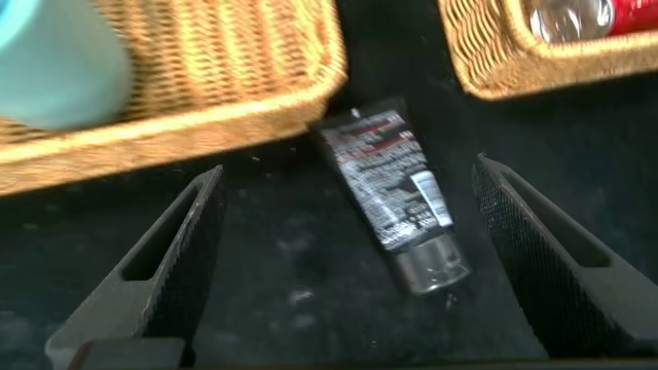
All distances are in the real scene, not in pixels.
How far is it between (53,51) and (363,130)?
0.169m

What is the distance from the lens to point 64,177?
0.653 feet

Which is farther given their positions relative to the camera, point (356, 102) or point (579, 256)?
point (356, 102)

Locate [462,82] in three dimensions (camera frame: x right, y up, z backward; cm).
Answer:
(10.7, 7.8, -25.4)

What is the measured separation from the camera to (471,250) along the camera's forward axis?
0.241 meters

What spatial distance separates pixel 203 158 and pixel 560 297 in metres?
0.205

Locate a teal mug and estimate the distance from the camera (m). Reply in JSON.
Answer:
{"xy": [57, 62], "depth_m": 0.140}

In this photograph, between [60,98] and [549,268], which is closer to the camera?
[549,268]

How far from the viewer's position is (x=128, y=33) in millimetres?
223

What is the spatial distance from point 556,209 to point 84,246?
0.806ft

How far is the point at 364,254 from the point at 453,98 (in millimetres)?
138

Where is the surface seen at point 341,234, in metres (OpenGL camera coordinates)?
(0.013, -0.035, -0.230)

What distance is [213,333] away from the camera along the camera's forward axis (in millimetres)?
210

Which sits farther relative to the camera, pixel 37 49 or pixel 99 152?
pixel 99 152

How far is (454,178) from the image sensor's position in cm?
24.7

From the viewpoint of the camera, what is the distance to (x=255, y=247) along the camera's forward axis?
0.725 feet

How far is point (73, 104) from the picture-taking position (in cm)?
16.7

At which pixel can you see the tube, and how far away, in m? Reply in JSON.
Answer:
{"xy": [396, 195], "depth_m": 0.204}

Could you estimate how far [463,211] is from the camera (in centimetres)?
24.4
